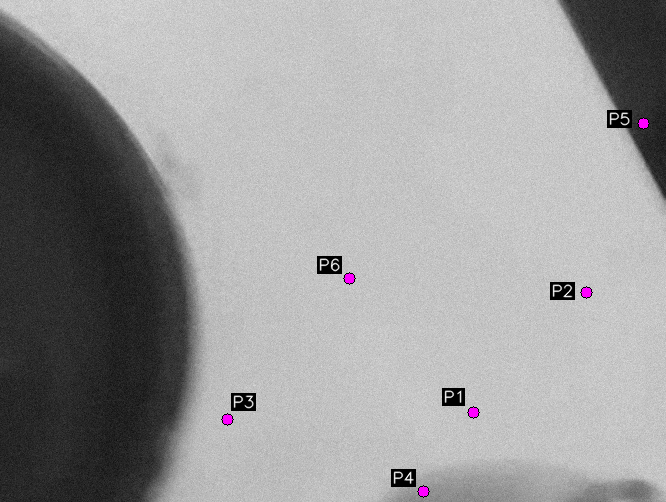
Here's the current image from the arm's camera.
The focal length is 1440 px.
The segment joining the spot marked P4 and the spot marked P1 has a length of 9.2 centimetres.
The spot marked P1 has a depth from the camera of 39.7 centimetres.
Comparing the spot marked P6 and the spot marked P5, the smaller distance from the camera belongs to the spot marked P6.
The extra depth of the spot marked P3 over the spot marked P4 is 6.5 centimetres.
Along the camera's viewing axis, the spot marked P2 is 43.4 centimetres out.
